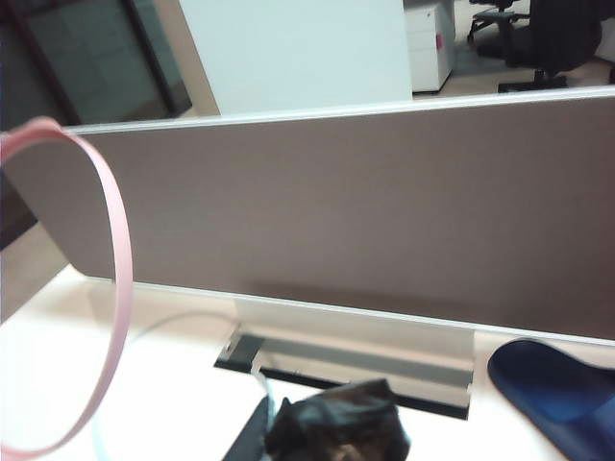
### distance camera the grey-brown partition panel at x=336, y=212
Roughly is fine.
56 centimeters.

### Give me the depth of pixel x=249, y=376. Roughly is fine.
65 centimeters.

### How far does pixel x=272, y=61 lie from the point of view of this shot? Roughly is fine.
194 centimeters.

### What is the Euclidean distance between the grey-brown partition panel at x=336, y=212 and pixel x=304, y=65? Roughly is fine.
163 centimeters.

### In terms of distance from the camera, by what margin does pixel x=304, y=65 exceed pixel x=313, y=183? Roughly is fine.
147 centimeters.

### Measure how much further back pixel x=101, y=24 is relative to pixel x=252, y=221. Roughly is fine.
284 centimeters.

